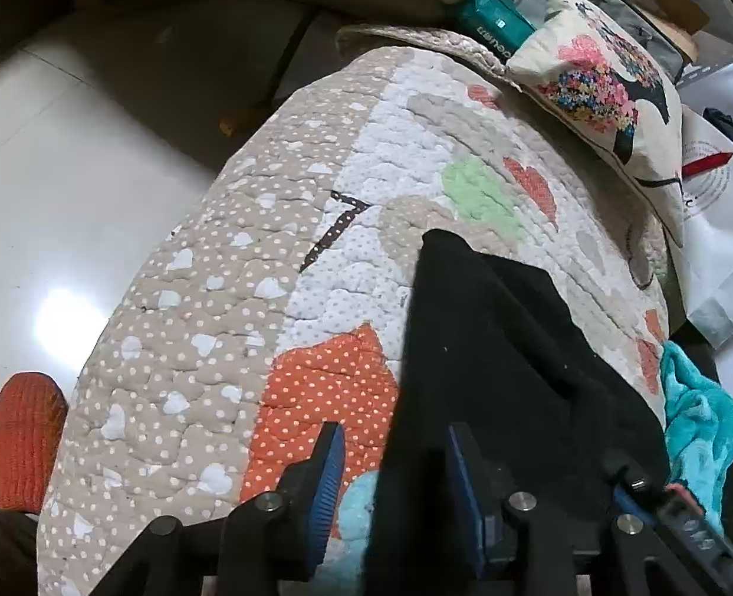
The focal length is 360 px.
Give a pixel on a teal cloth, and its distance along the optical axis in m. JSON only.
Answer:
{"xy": [703, 418], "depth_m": 0.329}

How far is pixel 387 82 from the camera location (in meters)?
0.300

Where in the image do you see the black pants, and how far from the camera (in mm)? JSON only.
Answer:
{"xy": [503, 387], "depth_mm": 186}

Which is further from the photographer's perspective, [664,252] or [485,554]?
[664,252]

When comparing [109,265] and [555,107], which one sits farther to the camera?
[109,265]

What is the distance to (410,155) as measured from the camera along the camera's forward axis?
254 millimetres

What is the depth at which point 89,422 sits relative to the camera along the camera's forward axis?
0.126 metres

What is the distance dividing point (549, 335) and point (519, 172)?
19.8 cm

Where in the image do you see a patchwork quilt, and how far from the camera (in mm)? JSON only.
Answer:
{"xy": [208, 317], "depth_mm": 159}

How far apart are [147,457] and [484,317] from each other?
187 millimetres

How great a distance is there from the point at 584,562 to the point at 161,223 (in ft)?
1.920

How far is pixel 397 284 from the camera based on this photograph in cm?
19.7

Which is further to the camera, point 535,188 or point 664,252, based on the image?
point 664,252

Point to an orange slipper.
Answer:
(23, 439)

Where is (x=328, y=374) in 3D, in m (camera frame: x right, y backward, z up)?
(-0.017, -0.160, -0.034)

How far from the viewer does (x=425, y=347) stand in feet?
0.588

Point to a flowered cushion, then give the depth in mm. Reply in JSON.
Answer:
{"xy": [604, 70], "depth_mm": 318}

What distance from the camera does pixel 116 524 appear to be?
103 millimetres

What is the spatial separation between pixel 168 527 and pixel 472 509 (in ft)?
0.237

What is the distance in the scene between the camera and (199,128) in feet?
1.876

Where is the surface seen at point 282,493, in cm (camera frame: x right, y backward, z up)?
(-2.2, -7.9, -4.8)

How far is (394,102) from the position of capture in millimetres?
283
